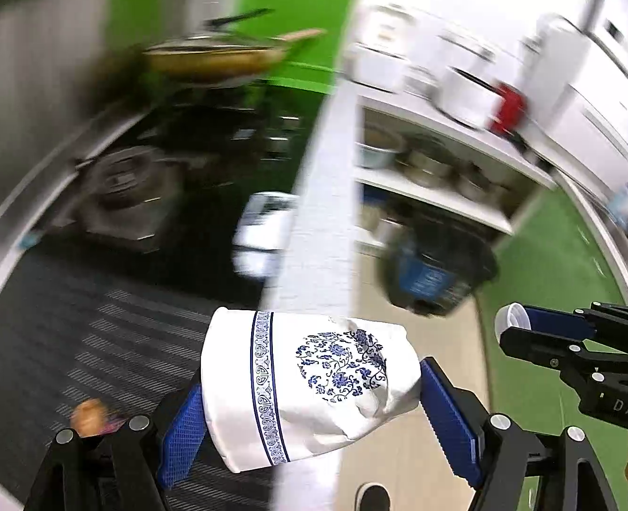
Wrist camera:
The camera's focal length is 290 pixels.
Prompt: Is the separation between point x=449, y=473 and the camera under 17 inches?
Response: No.

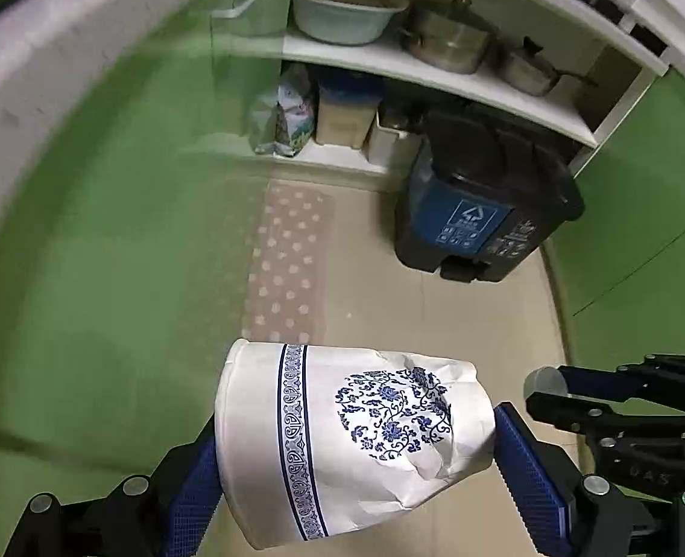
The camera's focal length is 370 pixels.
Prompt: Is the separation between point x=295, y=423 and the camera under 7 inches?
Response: Yes.

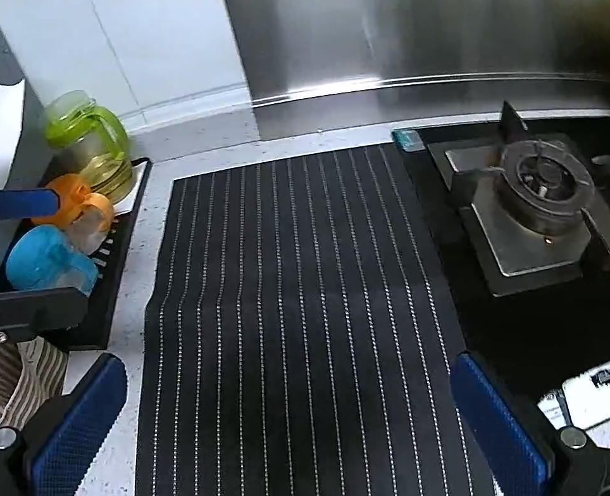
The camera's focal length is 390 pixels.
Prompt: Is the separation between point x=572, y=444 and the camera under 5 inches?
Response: Yes.

